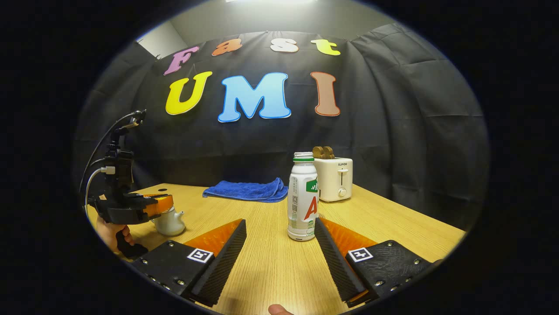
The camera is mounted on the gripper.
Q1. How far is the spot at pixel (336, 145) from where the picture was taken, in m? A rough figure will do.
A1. About 0.67 meters from the camera.

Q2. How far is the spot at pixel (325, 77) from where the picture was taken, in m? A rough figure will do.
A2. About 0.64 meters from the camera.

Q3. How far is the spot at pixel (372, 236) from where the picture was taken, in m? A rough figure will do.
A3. About 0.21 meters from the camera.

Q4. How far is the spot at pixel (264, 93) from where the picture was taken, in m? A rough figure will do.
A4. About 0.60 meters from the camera.

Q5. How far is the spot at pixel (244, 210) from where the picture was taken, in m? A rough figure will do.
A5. About 0.41 meters from the camera.

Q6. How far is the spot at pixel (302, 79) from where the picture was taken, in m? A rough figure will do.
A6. About 0.63 meters from the camera.

